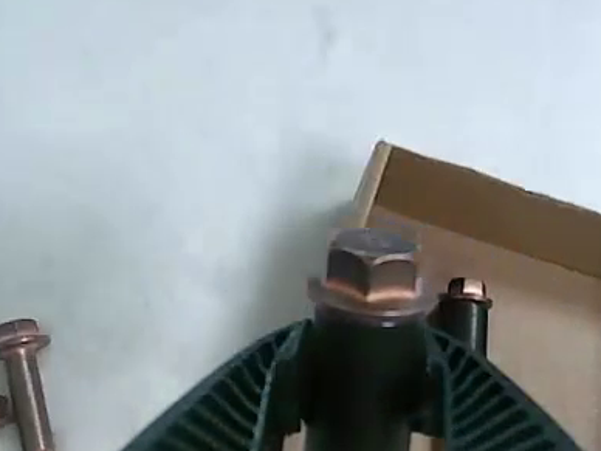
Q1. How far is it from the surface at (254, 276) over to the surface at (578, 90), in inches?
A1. approximately 7.3 in

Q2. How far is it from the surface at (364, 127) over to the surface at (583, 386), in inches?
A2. approximately 5.6 in

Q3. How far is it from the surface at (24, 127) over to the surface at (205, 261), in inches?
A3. approximately 3.5 in

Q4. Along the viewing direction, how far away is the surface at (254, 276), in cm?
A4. approximately 27.6 cm

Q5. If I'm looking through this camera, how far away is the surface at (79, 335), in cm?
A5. approximately 26.1 cm

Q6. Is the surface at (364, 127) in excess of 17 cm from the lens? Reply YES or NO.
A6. YES

